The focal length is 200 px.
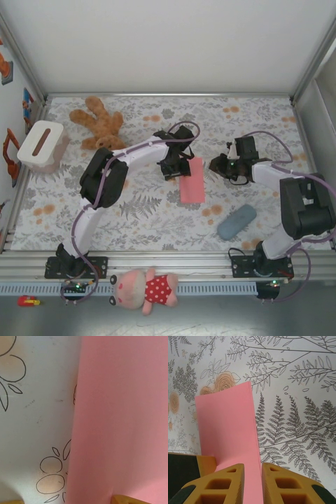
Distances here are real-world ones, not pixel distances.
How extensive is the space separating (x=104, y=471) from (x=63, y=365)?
0.166ft

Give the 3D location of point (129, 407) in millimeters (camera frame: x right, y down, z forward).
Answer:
(18, -5, 84)

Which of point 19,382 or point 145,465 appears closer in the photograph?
point 19,382

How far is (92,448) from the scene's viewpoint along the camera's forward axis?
86 mm

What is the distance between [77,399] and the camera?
7.5 centimetres

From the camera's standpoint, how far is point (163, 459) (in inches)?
4.00

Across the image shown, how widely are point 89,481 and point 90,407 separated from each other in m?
0.036

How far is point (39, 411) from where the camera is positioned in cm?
7.2

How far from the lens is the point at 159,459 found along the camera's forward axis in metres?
0.101

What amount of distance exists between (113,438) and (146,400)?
0.020m

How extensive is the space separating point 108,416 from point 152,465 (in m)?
0.038

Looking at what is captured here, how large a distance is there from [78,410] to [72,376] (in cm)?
1.3

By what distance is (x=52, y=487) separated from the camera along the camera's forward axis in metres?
0.087

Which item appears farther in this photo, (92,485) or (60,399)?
(92,485)

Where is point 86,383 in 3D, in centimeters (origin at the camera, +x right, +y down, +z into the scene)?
(0.1, -1.3, 7.4)

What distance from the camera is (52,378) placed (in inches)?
2.74

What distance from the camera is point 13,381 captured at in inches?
2.59

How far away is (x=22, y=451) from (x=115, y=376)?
45 mm

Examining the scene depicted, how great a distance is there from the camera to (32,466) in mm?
80

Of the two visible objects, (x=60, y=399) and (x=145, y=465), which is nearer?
(x=60, y=399)

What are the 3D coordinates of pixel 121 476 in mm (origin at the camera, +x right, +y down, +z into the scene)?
(18, 27, 97)
